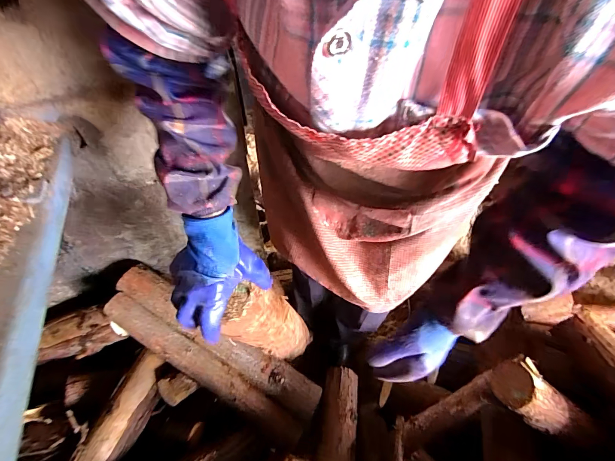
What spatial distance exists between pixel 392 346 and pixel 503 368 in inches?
21.53

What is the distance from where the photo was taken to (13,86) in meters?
0.504

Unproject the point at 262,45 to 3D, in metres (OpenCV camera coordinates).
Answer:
(-0.029, -0.119, 0.214)

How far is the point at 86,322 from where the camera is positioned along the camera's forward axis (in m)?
0.853

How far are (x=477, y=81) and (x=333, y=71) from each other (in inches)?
3.06

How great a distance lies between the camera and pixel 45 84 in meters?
0.514

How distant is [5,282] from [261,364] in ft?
1.845

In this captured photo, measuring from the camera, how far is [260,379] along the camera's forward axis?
80.1cm

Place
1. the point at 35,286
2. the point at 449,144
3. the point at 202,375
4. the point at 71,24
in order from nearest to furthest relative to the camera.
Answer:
the point at 449,144 < the point at 35,286 < the point at 71,24 < the point at 202,375

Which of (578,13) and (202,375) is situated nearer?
(578,13)

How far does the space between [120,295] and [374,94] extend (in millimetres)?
815

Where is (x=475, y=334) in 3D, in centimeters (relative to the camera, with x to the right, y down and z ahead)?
(19.0, 11.8, 38.9)

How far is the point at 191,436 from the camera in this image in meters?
0.784

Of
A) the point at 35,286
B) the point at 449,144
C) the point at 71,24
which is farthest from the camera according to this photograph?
the point at 71,24

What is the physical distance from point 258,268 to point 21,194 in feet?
1.137

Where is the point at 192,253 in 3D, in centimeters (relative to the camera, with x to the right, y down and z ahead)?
(-14.6, 2.8, 42.2)

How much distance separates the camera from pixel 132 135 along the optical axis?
61.6 centimetres

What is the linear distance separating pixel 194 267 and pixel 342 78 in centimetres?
31.3

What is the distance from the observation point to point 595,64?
15.1 centimetres

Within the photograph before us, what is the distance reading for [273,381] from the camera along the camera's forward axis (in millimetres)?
807

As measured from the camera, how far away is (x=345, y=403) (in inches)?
32.77

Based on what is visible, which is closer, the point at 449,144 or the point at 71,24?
the point at 449,144

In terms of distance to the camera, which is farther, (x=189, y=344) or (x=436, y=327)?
(x=189, y=344)
